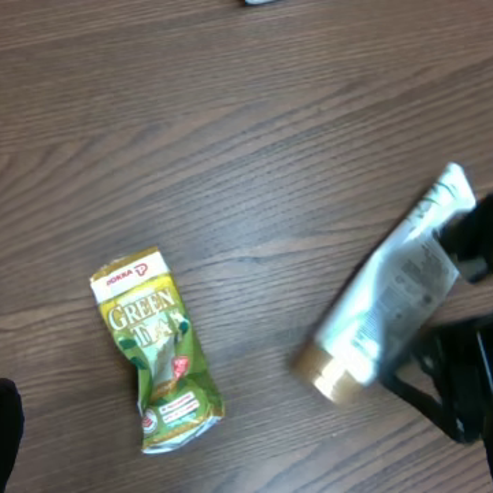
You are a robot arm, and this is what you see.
**left/right distance from the fingertips to the green packet near column 140, row 301
(A) 7.2 cm to the left (B) 7.2 cm to the right**
A

**left/right distance from the fingertips to the white tube
(A) 12.0 cm to the right (B) 12.0 cm to the left**
A

**Is the green packet near column 140, row 301 still farther away than 9 cm along the line the tool tip is pointing?
(A) Yes (B) No**
A

